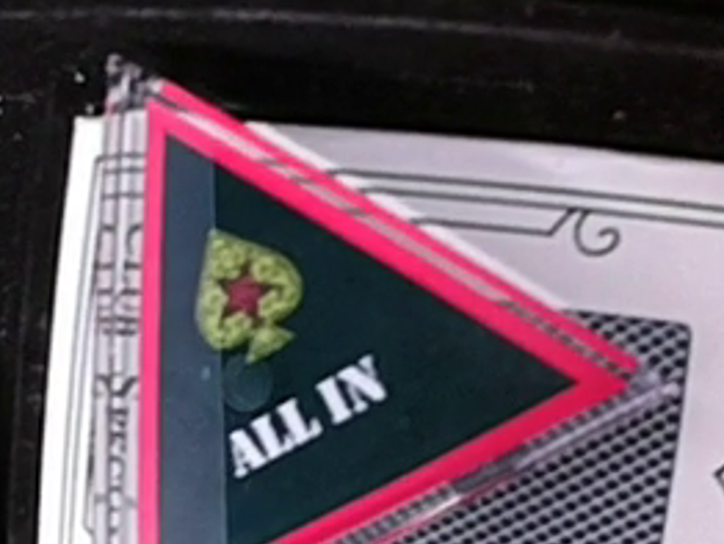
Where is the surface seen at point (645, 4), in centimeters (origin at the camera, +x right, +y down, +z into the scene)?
(2.7, -2.6, 8.5)

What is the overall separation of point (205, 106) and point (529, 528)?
5.6 cm

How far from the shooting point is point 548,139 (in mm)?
98

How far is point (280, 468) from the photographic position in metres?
0.095

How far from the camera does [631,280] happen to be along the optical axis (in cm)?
9.0

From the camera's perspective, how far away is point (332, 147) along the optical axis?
10.0cm

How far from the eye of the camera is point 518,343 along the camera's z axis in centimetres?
8.9

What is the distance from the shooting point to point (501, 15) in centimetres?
8.4

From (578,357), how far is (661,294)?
11mm

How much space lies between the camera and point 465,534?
9.3 cm

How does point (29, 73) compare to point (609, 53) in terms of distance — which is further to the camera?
point (29, 73)

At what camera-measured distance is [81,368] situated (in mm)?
109

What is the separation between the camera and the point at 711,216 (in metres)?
0.089

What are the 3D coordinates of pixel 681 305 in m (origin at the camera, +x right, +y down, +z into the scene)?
(0.031, 0.003, 0.088)

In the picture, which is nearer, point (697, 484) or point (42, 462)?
point (697, 484)

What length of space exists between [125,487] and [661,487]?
58mm

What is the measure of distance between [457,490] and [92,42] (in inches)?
2.56

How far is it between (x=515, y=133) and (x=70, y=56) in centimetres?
5.6

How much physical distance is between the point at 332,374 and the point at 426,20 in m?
0.036

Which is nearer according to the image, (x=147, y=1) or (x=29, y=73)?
(x=147, y=1)

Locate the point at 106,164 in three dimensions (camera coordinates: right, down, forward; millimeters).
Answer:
(-29, -12, 104)
